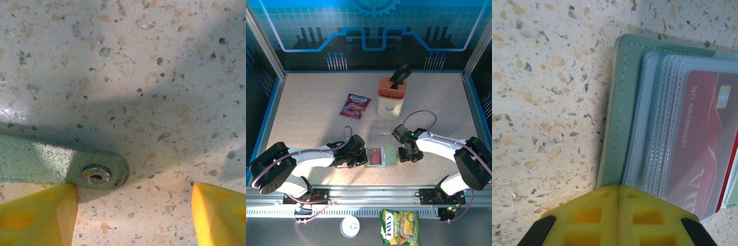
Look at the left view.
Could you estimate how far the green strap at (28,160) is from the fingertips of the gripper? roughly 4.2 cm
